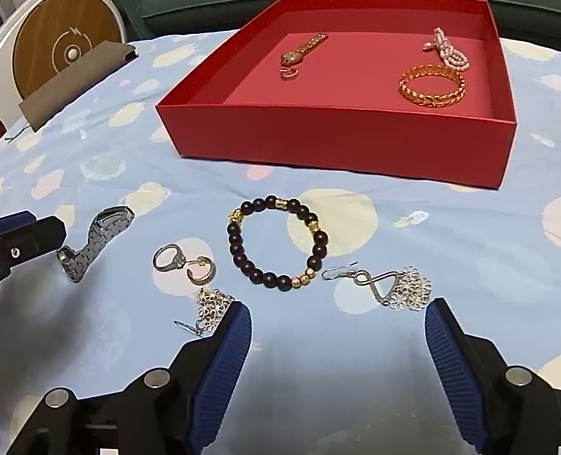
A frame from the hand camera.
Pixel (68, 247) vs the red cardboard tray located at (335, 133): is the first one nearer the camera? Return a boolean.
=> False
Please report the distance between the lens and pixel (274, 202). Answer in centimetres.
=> 22.7 centimetres.
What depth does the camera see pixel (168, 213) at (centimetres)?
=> 25.0 centimetres.
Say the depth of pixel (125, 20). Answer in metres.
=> 1.141 metres.
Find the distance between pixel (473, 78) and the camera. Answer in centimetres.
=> 27.0 centimetres.
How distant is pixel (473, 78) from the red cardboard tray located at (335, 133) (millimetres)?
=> 167 millimetres.
